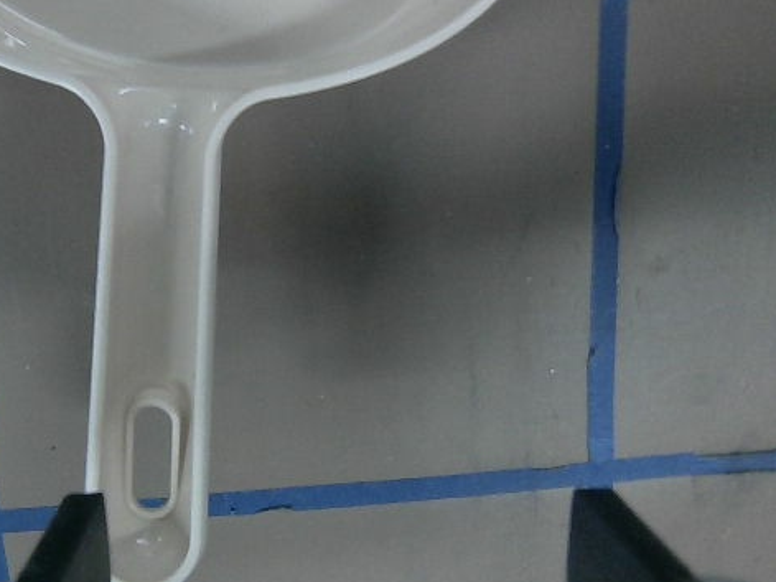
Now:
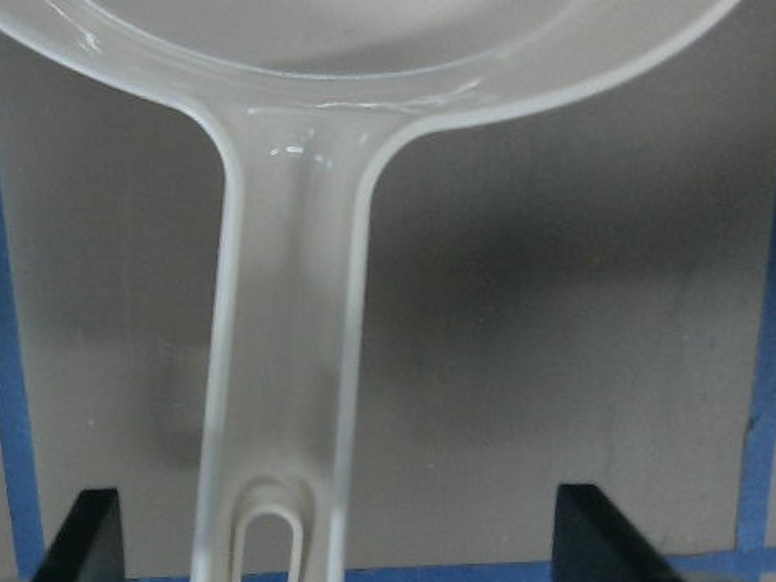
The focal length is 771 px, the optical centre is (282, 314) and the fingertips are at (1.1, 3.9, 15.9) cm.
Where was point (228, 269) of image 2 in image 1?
[107, 220]
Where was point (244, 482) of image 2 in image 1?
[131, 387]
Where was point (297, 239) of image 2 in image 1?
[166, 194]
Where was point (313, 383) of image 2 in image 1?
[185, 309]
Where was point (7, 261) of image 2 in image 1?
out of view
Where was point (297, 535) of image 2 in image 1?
[175, 424]
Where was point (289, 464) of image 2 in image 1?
[169, 371]
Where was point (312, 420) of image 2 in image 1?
[187, 337]
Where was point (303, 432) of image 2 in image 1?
[180, 347]
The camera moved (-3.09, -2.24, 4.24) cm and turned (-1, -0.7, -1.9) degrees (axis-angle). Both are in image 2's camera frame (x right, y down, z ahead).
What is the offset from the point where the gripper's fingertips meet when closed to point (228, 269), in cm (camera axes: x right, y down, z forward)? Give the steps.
In image 1: (107, 220)
Lens distortion: small
With the camera's turn undone = (107, 220) rotated by (1, 0.7, 1.9) degrees = (120, 201)
Parallax in x = 120 - 228 = -108 px
Pixels from centre = 120 - 282 = -162 px
Depth = (focal length * move right - pixels from centre * move ahead) / parallax = (771 * (-3.09) - (-162) * 4.24) / (-108) = (-2382.39 - (-686.88)) / (-108) = -1695.51 / (-108) = 15.7 cm
Right of the camera = (x - centre x) * depth / focal length = (228 - 282) * 15.7 / 771 = -1.1 cm
Down from the camera = (y - centre y) * depth / focal length = (269 - 314) * 15.7 / 771 = -0.9 cm
Offset = (right, down, depth) - fingertips = (-1.1, -0.9, 15.7) - (1.1, 3.9, 15.9) = (-2.2, -4.8, -0.2) cm
If I closed now, would that point be between the fingertips? no
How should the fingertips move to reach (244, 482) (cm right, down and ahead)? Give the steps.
In image 1: (131, 387)
Lens distortion: small
With the camera's turn undone = (131, 387) rotated by (1, 0.7, 1.9) degrees = (139, 368)
Parallax in y = 368 - 482 = -114 px
Pixels from centre = 368 - 314 = 54 px
Depth = (focal length * move down - pixels from centre * move ahead) / parallax = (771 * (-2.24) - 54 * 4.24) / (-114) = (-1727.04 - 228.96) / (-114) = -1956 / (-114) = 17.2 cm
Right of the camera = (x - centre x) * depth / focal length = (244 - 282) * 17.2 / 771 = -0.8 cm
Down from the camera = (y - centre y) * depth / focal length = (482 - 314) * 17.2 / 771 = 3.7 cm
Offset = (right, down, depth) - fingertips = (-0.8, 3.7, 17.2) - (1.1, 3.9, 15.9) = (-1.9, -0.2, 1.3) cm
If I closed now, would that point be between the fingertips? maybe
